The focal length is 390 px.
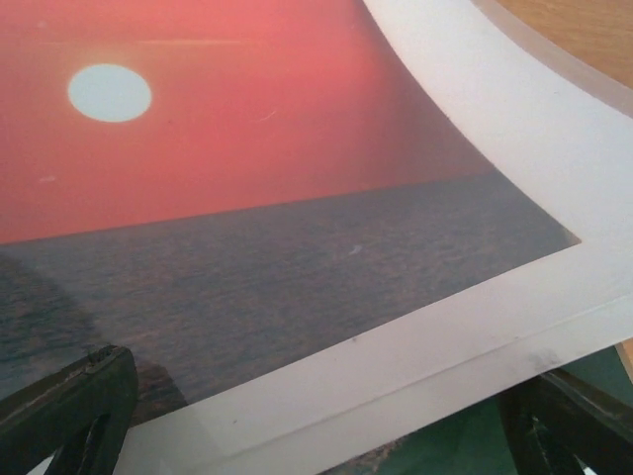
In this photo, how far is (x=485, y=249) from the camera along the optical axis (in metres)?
0.180

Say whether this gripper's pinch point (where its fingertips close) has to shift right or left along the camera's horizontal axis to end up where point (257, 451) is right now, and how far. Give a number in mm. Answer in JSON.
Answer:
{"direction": "left", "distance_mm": 18}

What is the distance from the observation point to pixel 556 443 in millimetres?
79

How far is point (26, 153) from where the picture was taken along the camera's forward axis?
12.6cm

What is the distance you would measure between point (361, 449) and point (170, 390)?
2.50 inches

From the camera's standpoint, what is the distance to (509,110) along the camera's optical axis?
0.214 m

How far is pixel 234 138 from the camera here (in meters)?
0.155

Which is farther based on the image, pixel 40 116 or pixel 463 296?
pixel 463 296

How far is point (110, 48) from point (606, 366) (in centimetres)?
25.9

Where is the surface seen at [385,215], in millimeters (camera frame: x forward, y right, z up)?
(169, 31, 8)

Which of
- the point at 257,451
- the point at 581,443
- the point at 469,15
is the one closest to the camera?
the point at 581,443

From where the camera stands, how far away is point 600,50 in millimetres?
296

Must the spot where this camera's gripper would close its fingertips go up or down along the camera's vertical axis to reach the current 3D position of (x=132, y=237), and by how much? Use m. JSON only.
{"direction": "up", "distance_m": 0.033}

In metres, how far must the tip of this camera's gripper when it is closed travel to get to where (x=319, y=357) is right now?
0.043

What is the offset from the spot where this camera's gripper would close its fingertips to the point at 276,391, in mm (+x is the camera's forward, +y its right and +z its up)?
(31, -13, -18)

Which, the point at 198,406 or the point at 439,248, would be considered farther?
the point at 439,248

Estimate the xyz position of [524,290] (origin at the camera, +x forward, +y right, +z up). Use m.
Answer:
(0.168, 0.092, -0.024)

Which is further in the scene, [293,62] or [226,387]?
[293,62]

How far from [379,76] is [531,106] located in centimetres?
9.5

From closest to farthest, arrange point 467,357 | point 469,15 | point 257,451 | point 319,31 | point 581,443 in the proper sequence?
1. point 581,443
2. point 257,451
3. point 467,357
4. point 319,31
5. point 469,15

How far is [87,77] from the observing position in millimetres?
141

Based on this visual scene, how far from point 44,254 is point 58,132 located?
1.71 inches

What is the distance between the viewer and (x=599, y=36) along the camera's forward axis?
30.4 centimetres

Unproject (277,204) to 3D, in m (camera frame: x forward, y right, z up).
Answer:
(0.152, -0.014, 0.012)

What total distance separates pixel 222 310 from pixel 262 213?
4.0 centimetres

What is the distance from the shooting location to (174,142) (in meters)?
0.145

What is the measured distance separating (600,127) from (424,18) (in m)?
0.121
